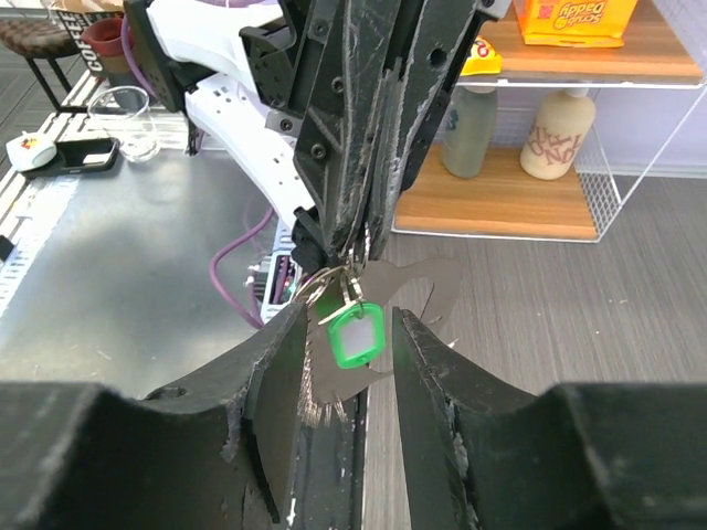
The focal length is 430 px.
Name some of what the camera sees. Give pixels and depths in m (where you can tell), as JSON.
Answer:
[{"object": "grey-beige strap", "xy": [429, 289]}, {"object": "green-headed key tag", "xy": [354, 335], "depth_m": 0.172}, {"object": "short chain", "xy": [316, 404]}, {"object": "silver keyring", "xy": [329, 283]}]

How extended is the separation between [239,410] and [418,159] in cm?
16.6

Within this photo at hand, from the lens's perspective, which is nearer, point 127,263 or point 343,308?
point 343,308

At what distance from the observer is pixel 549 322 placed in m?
0.55

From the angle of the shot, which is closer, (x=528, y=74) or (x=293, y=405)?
(x=293, y=405)

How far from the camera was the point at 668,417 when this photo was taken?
0.03 meters

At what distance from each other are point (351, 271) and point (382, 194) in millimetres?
28

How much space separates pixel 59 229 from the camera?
634mm

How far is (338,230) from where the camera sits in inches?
5.53

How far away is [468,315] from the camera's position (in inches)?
21.77

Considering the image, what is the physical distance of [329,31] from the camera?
175 mm

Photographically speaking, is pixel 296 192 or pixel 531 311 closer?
pixel 296 192

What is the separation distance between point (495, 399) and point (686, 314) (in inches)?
24.68

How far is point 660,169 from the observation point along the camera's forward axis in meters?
0.70

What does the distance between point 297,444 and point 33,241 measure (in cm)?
48.9

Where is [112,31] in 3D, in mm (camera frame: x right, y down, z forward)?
(-413, -396, 727)

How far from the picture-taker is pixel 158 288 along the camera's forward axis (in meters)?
0.58

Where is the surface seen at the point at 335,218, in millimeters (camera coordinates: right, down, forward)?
(-7, -15, 143)
